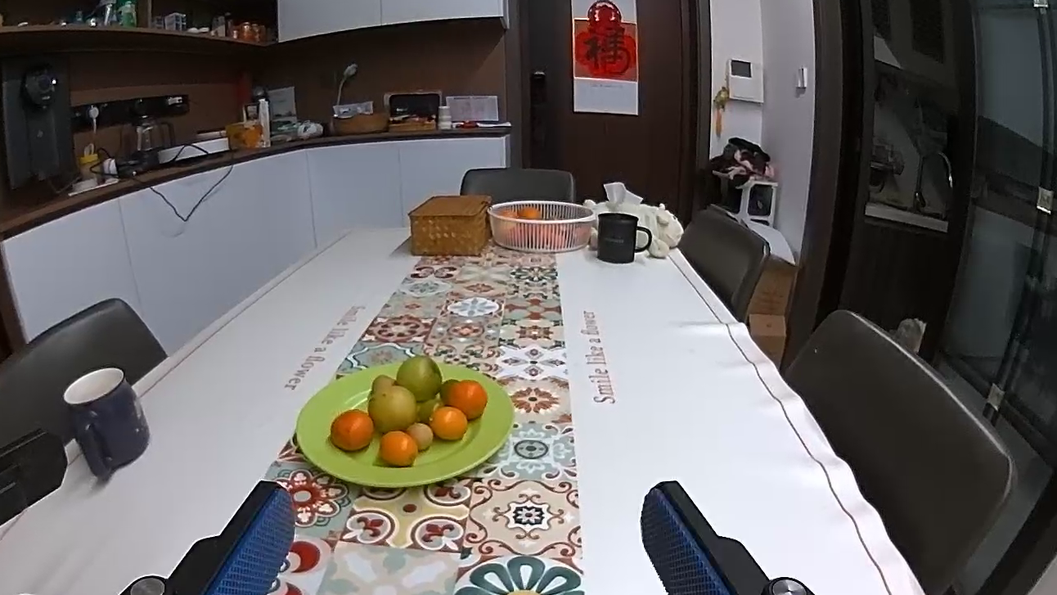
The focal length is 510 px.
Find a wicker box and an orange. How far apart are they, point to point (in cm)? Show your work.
Wicker box: at (449, 222), depth ≈ 107.0 cm
Orange: at (353, 429), depth ≈ 45.8 cm
Offset across the image ≈ 34.9 cm
Depth offset = 107.0 − 45.8 = 61.2 cm
Total distance = √(offset across the image² + depth offset²) = √(34.9² + 61.2²) = 70.5 cm
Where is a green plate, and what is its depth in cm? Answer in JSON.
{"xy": [440, 462], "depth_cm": 44.9}
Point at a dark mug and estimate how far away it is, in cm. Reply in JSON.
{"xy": [108, 417], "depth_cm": 41.9}
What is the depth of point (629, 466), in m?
0.449
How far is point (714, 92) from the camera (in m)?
1.987
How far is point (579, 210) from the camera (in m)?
1.214
